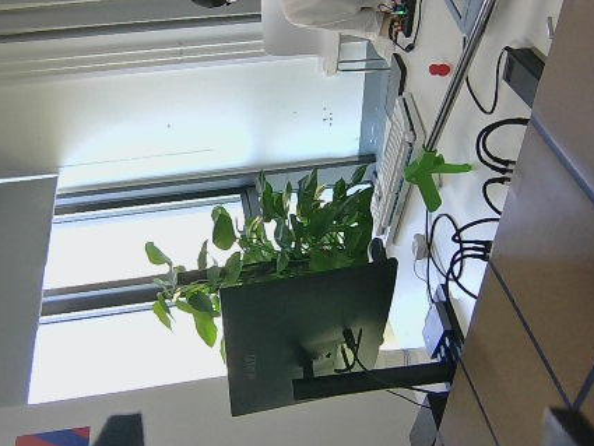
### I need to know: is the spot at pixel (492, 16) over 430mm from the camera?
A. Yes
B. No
A. Yes

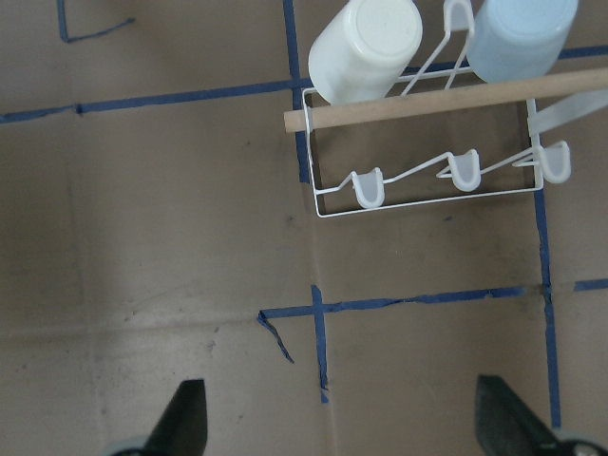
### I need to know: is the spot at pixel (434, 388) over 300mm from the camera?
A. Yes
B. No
A. Yes

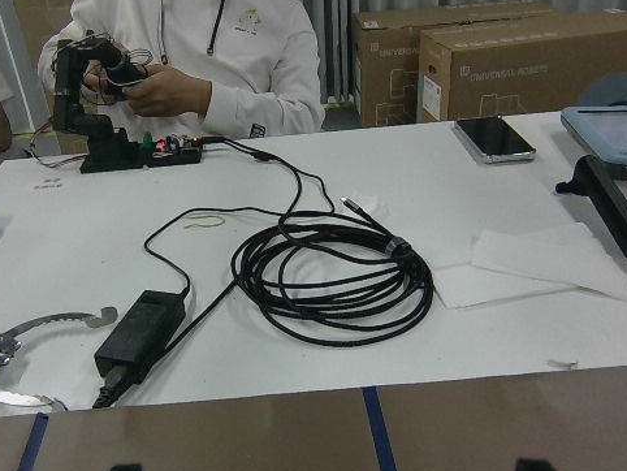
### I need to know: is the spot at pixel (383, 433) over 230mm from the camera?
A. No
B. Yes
B. Yes

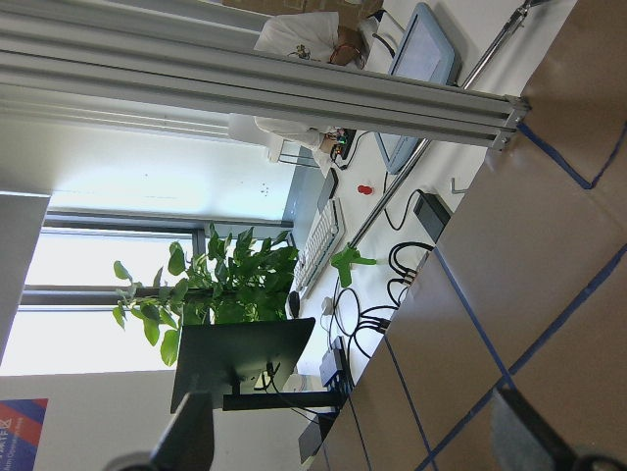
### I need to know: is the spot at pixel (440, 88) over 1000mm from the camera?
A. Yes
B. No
B. No

